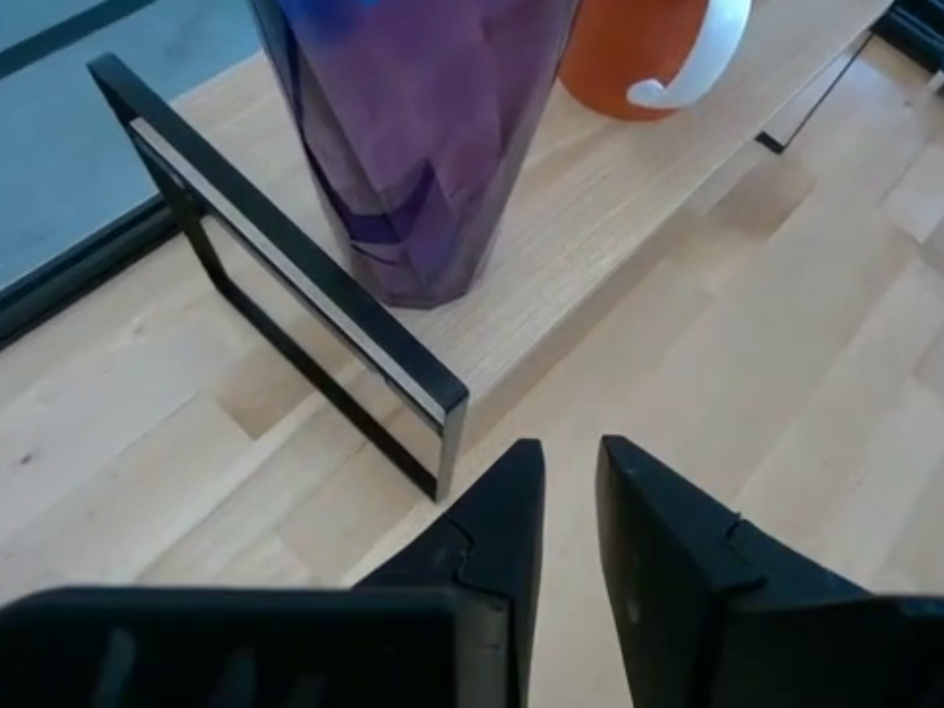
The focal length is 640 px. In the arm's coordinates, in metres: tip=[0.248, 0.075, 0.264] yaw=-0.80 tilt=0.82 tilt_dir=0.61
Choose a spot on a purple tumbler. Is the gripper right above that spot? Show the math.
Purple tumbler: pixel (417, 77)
Spot straight below the gripper: (454, 611)
Error right in the picture: about -0.032 m
Error up in the picture: about 0.089 m
Picture right, in the arm's axes = (cos(yaw), sin(yaw)) = (cos(-0.80), sin(-0.80)) = (0.697, -0.717)
Picture up, in the arm's axes = (-sin(yaw), cos(yaw)) = (0.717, 0.697)
Move = error right * picture right + error up * picture up = -0.032 * (0.697, -0.717) + 0.089 * (0.717, 0.697) = (0.042, 0.085) m
Goal = tip + move = (0.248, 0.075) + (0.042, 0.085) = (0.290, 0.160) m
Length of the move = sqrt(0.042^2 + 0.085^2) = 0.095 m
Lined up (within 0.02 m)? 0.095 >= 0.02, so no
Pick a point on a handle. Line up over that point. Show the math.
Handle: pixel (693, 79)
Spot straight below the gripper: (454, 611)
Error right in the picture: about 0.081 m
Error up in the picture: about 0.196 m
Picture right, in the arm's axes = (cos(yaw), sin(yaw)) = (cos(-0.80), sin(-0.80)) = (0.697, -0.717)
Picture up, in the arm's axes = (-sin(yaw), cos(yaw)) = (0.717, 0.697)
Move = error right * picture right + error up * picture up = 0.081 * (0.697, -0.717) + 0.196 * (0.717, 0.697) = (0.197, 0.079) m
Goal = tip + move = (0.248, 0.075) + (0.197, 0.079) = (0.445, 0.154) m
Length of the move = sqrt(0.197^2 + 0.079^2) = 0.212 m
Already lined up (within 0.02 m)? 0.212 >= 0.02, so no
